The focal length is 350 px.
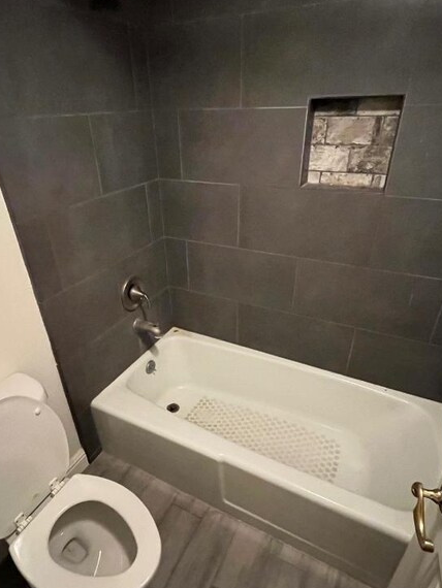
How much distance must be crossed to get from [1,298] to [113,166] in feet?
2.28

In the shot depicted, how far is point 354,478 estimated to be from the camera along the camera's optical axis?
156 centimetres

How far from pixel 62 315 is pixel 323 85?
4.27 ft

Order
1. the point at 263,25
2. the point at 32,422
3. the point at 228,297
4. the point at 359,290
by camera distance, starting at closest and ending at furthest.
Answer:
1. the point at 32,422
2. the point at 263,25
3. the point at 359,290
4. the point at 228,297

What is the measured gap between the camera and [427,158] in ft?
4.22

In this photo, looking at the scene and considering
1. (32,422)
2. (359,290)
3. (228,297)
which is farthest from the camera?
(228,297)

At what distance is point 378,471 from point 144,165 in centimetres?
174

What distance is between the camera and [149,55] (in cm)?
153

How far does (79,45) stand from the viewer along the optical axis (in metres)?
1.23

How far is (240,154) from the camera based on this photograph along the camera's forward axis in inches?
60.8

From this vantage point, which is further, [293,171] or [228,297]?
[228,297]

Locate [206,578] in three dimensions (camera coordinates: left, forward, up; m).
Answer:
(0.06, 1.23, -1.07)

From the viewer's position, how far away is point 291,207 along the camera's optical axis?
1.55m

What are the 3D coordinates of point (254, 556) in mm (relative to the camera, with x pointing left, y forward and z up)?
(-129, 1306, -1035)

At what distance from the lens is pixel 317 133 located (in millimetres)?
1466

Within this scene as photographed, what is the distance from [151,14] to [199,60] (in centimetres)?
27

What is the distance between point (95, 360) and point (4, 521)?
27.2 inches

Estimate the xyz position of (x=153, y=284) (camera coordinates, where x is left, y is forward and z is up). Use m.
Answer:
(0.37, 1.87, 0.04)

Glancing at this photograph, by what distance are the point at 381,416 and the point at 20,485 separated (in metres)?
1.55

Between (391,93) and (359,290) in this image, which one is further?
(359,290)

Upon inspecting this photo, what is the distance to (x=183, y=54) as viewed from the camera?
1.47 meters

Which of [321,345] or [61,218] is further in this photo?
[321,345]

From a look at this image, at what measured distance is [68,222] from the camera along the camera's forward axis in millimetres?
1306
